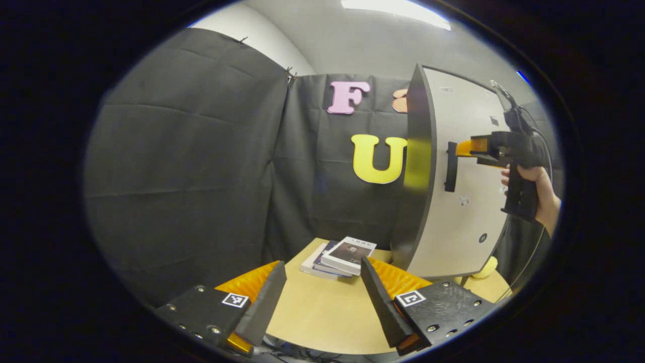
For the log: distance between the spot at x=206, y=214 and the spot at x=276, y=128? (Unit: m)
~0.838 metres
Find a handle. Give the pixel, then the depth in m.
x=451, y=166, 0.363 metres
